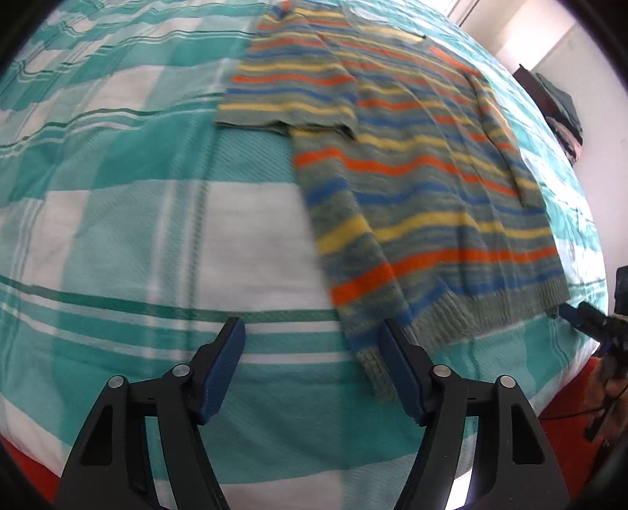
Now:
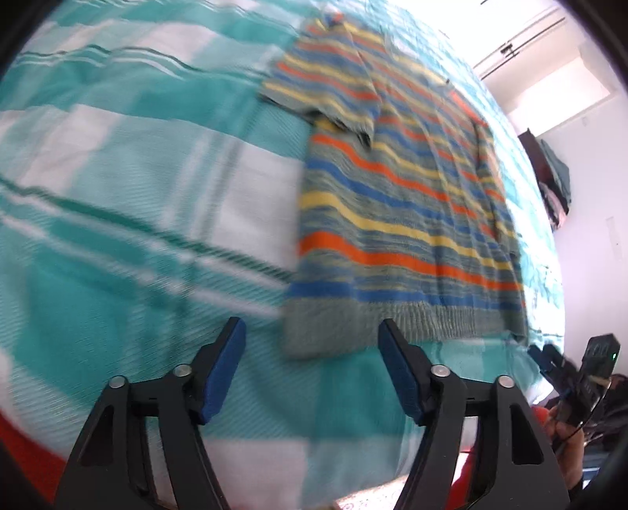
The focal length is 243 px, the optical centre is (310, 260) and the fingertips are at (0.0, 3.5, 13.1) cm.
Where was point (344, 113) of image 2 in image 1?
[315, 110]
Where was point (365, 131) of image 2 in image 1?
[344, 124]
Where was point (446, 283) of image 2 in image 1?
[471, 270]
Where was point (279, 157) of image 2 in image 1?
[250, 185]
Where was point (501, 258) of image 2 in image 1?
[527, 220]
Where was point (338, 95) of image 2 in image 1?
[304, 91]
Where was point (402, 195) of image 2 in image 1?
[407, 183]
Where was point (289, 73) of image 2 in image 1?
[246, 83]
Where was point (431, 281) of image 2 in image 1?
[455, 271]
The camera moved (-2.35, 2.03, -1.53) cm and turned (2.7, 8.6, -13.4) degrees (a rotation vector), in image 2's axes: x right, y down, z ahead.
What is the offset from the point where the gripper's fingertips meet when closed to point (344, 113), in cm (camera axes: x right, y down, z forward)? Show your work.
Match in image 1: (315, 110)
Lens distortion: large, but it has little effect on this depth
Corrected for the turn = (315, 110) rotated by (-2.7, -8.6, 13.4) degrees = (312, 126)
Parallax in x = 312 − 344 = -32 px
Pixels from centre = 312 − 310 = 2 px
Depth = (focal length × move right − pixels from centre × move ahead) / parallax = (243 × (-2.35) − 2 × (-1.53)) / (-32) = (-571.05 − (-3.06)) / (-32) = -567.99 / (-32) = 17.7 cm
Right of the camera ≈ 2.9 cm
Down from the camera ≈ -12.4 cm
Offset = (right, down, depth) − fingertips = (2.9, -12.4, 17.7) − (0.0, 3.5, 13.1) = (2.9, -15.9, 4.6) cm
Would the fingertips close on that exact spot? no
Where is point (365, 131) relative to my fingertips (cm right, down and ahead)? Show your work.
Match in image 1: (344, 124)
Lens distortion: large, but it has little effect on this depth
Corrected for the turn = (344, 124) rotated by (-2.7, -8.6, 13.4) degrees = (335, 148)
Parallax in x = 335 − 365 = -30 px
Pixels from centre = 335 − 310 = 25 px
Depth = (focal length × move right − pixels from centre × move ahead) / parallax = (243 × (-2.35) − 25 × (-1.53)) / (-30) = (-571.05 − (-38.25)) / (-30) = -532.8 / (-30) = 17.8 cm
Right of the camera ≈ 4.6 cm
Down from the camera ≈ -10.7 cm
Offset = (right, down, depth) − fingertips = (4.6, -10.7, 17.8) − (0.0, 3.5, 13.1) = (4.6, -14.2, 4.7) cm
Would the fingertips close on that exact spot? no
